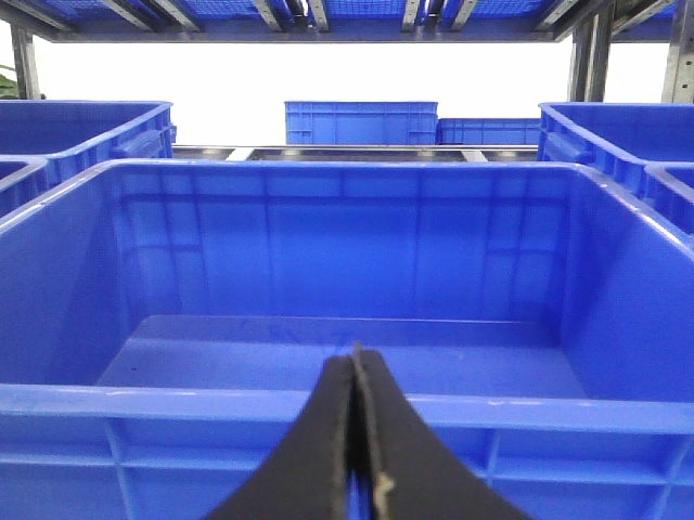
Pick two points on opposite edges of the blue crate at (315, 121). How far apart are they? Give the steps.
Actual size ~ 42.1 cm
Opposite edges: (286, 123), (435, 123)
Apparent size = 435 - 286 = 149 px
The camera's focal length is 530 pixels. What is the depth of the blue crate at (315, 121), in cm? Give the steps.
Depth = focal length * actual size / apparent size = 530 * 42.1 / 149 = 149.8 cm
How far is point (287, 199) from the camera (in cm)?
48.4
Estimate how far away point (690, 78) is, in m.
1.287
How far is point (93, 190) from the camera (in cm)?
44.3
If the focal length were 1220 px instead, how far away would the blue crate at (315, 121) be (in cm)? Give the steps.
Depth = focal length * actual size / apparent size = 1220 * 42.1 / 149 = 344.7 cm
